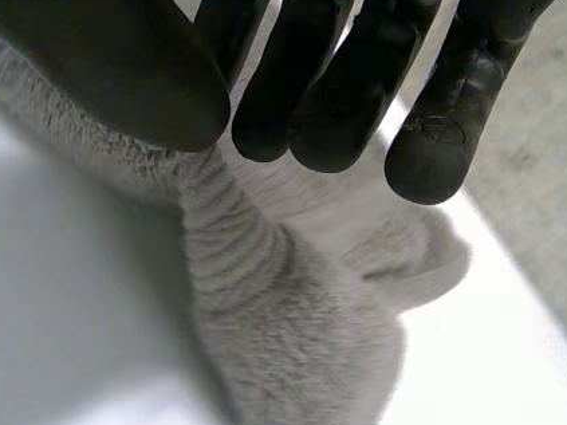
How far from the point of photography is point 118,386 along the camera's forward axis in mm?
142

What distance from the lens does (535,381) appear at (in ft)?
1.395

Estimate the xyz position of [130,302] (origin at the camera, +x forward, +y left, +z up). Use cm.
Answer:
(16.0, 4.7, -2.7)

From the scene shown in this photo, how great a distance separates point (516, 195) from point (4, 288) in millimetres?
606

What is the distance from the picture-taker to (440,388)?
28.9 cm

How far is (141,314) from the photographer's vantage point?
6.33 inches

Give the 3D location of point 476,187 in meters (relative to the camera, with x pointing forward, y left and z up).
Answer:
(0.650, -0.233, 0.031)

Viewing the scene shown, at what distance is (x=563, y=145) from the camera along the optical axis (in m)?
0.600

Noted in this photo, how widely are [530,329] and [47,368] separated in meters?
0.470

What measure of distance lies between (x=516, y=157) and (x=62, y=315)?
23.37 inches

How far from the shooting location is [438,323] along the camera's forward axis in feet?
1.108

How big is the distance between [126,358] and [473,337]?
286 mm

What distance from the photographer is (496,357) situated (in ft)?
1.256

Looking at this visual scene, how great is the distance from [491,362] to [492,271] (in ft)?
0.542

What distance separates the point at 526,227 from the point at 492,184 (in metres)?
0.062

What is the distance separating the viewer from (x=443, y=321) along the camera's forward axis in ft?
1.131

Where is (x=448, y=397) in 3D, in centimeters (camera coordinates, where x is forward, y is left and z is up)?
(29.0, -8.9, -10.0)

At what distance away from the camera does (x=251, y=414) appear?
0.545 ft
